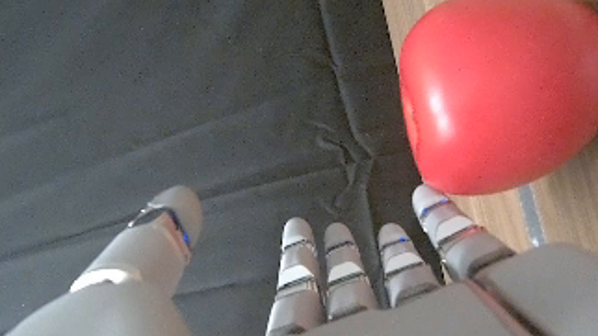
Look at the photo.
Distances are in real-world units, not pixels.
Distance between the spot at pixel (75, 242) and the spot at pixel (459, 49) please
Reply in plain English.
54 cm or so.
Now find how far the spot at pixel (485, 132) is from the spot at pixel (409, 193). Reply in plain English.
About 35 cm apart.
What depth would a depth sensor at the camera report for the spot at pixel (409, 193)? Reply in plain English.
49 cm.
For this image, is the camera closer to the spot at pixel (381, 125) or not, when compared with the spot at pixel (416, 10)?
No.
